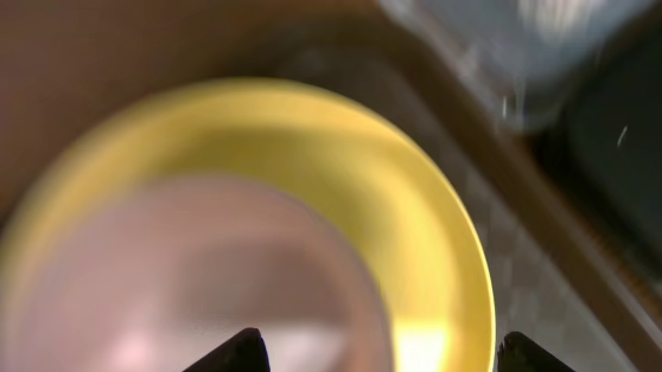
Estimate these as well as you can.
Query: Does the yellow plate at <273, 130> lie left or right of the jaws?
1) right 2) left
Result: 2)
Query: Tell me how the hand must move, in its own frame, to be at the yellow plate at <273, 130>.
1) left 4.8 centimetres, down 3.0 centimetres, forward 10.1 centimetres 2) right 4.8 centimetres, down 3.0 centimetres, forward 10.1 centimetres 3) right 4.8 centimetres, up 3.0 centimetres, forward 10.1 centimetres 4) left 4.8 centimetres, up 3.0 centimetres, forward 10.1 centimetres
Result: 4)
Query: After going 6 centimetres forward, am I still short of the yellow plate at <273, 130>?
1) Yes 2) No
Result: 1)
